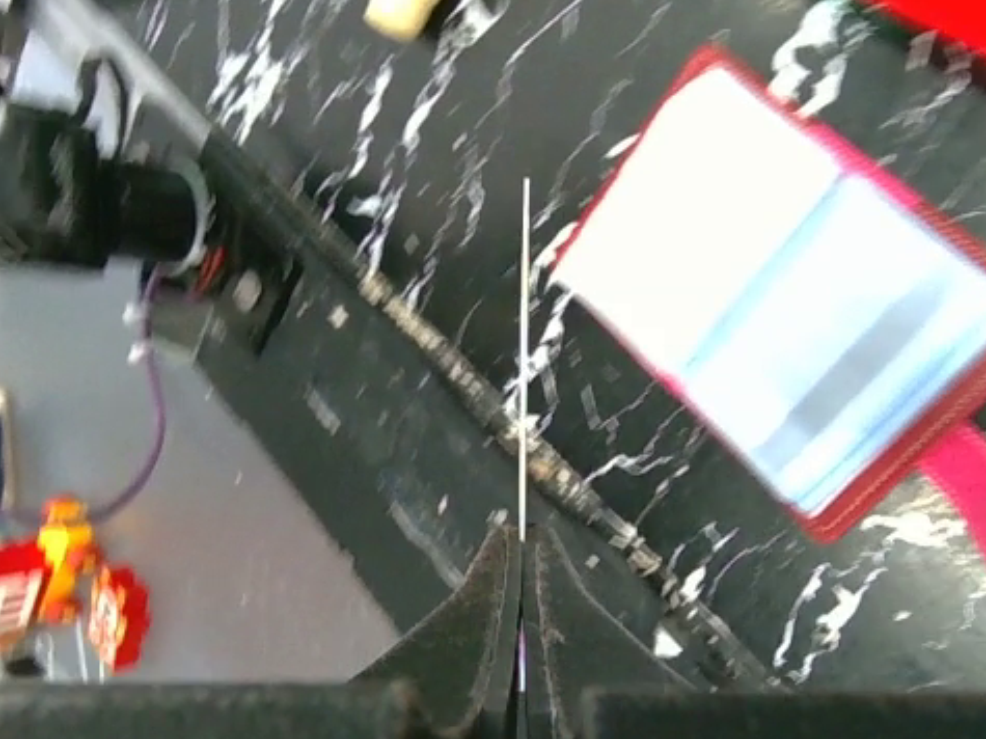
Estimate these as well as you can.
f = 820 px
Give your best guess for how wide the card holder at (818,314) is. Answer in centimetres. Number only. Answer: 10.2
